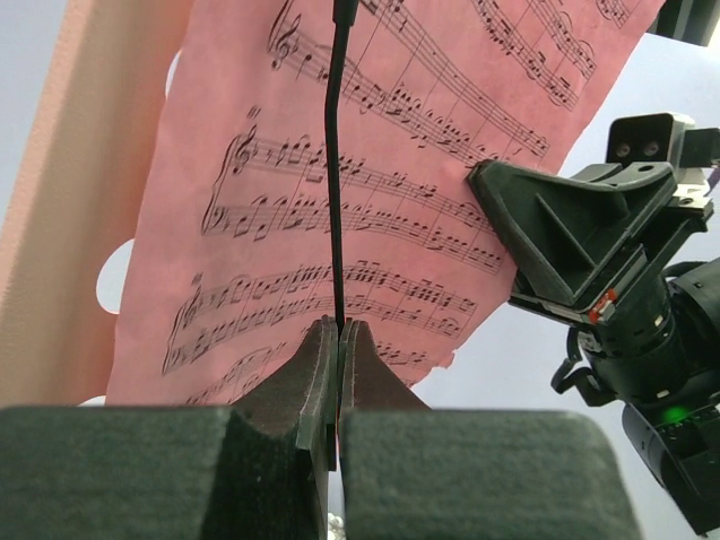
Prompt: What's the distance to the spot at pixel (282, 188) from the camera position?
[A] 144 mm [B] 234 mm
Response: [A] 144 mm

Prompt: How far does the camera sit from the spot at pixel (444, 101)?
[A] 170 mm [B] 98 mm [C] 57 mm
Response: [A] 170 mm

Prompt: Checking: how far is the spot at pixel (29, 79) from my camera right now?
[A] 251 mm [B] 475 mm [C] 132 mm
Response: [B] 475 mm

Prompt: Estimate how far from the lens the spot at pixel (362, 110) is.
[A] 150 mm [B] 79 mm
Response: [A] 150 mm

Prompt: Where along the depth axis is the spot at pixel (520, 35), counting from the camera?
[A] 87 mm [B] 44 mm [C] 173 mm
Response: [C] 173 mm

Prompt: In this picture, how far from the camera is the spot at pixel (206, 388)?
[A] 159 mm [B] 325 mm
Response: [A] 159 mm

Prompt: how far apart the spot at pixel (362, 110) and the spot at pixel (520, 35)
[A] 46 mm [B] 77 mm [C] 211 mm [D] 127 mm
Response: [B] 77 mm

